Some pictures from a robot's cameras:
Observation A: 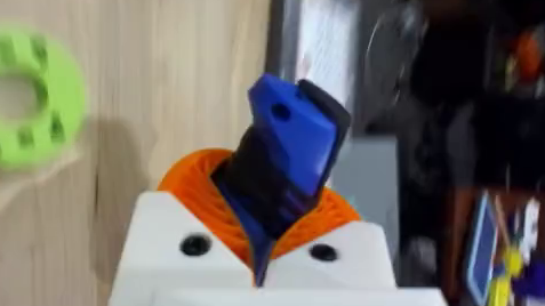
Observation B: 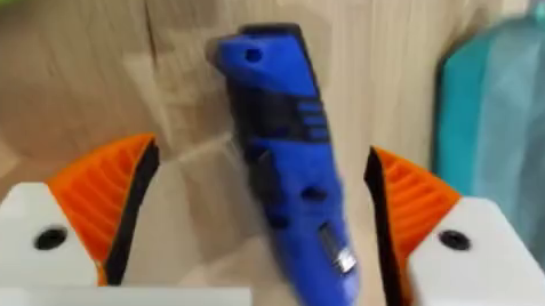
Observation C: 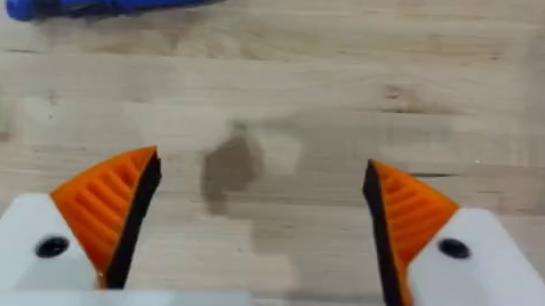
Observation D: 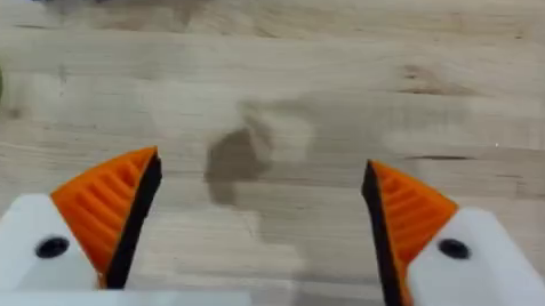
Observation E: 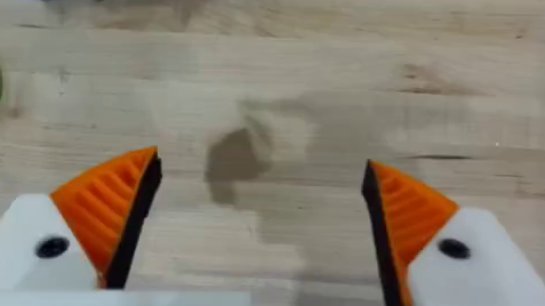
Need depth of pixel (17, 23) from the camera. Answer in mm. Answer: 384
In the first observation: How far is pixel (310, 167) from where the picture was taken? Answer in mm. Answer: 170
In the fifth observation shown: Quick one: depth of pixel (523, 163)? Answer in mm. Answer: 400
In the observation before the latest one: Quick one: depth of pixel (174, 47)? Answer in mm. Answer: 389
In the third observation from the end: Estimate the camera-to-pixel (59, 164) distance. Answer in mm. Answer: 392
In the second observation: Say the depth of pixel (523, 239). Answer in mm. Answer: 342
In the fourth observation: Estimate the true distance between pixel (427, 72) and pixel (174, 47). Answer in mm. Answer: 239
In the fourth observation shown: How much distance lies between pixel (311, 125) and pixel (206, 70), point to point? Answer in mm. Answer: 112
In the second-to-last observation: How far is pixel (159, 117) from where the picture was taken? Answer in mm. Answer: 391
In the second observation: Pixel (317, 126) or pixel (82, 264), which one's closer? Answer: pixel (82, 264)
